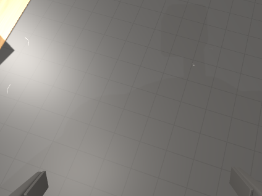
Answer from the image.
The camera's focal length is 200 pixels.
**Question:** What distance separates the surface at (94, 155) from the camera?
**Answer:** 13.0 cm

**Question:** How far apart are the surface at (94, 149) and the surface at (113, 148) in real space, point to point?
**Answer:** 1.3 cm

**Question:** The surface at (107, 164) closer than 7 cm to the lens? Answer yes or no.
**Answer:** no

